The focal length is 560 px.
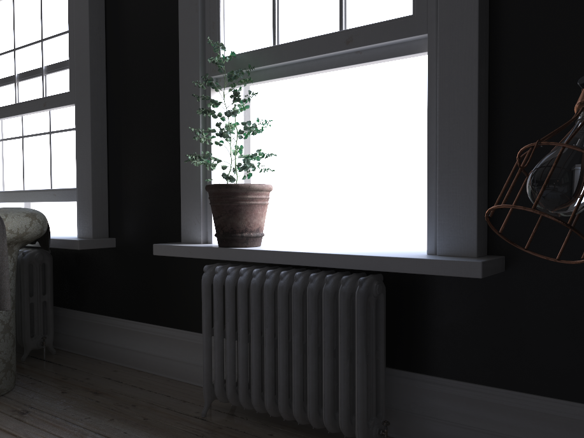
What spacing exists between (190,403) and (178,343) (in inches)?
21.5

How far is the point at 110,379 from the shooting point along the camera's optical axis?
12.2ft

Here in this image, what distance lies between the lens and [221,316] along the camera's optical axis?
9.80 feet

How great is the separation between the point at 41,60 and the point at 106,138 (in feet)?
3.26

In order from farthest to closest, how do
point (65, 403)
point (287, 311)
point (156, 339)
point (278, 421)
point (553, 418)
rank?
1. point (156, 339)
2. point (65, 403)
3. point (278, 421)
4. point (287, 311)
5. point (553, 418)

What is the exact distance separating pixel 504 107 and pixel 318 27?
1.05 metres

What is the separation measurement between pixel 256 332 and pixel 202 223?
0.86 m

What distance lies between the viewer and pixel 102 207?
4.12 meters

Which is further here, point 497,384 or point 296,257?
point 296,257

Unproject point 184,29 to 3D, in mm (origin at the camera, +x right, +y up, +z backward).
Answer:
(-649, 1142, -3433)

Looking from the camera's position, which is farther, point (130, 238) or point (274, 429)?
point (130, 238)

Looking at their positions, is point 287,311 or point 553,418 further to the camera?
point 287,311

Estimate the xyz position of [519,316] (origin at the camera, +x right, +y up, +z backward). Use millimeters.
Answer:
(978, -421, -2410)

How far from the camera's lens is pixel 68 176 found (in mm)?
4417

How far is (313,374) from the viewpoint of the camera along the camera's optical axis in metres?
2.61

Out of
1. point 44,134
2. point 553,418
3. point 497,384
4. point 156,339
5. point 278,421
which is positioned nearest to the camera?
point 553,418

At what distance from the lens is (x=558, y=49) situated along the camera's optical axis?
2.30m

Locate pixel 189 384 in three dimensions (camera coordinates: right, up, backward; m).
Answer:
(-0.65, -1.06, -3.59)

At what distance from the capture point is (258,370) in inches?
111

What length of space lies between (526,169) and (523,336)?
71 cm

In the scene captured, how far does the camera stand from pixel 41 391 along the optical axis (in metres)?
3.48

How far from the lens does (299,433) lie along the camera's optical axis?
2.80 metres

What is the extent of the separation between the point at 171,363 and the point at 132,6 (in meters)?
2.45
